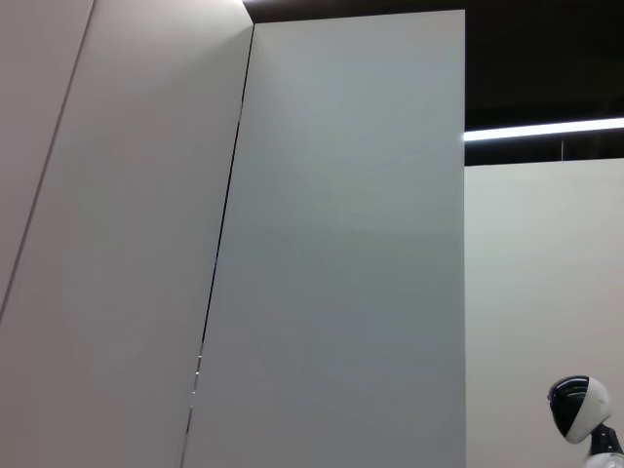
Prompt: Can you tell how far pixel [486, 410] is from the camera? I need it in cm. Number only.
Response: 232.5

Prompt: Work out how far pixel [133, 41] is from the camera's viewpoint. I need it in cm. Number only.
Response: 77.4

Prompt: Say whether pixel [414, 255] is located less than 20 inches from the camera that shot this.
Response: no

